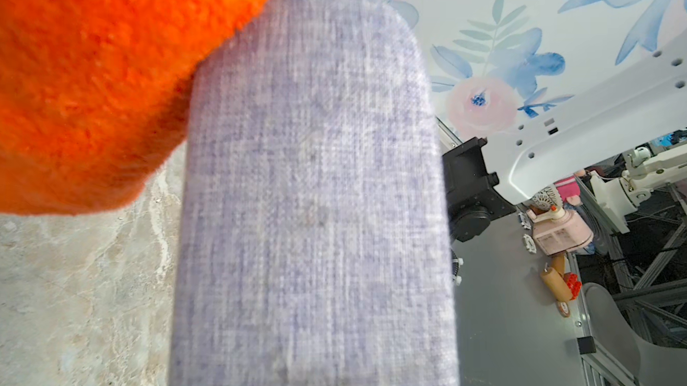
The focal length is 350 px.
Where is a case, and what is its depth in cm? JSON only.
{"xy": [310, 219], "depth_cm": 6.8}
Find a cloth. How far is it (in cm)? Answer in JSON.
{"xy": [12, 57], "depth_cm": 5.8}
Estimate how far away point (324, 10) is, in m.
0.077
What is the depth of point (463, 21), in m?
0.584
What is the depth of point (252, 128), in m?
0.071
